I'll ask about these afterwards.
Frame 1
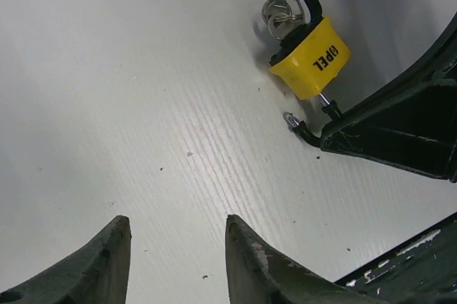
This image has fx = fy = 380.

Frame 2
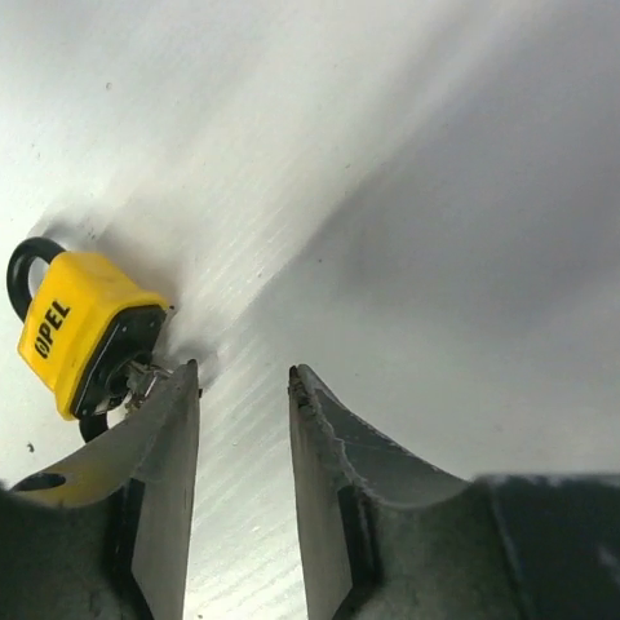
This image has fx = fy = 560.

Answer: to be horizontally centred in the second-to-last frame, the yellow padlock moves left.
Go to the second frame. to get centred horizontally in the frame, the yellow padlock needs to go right.
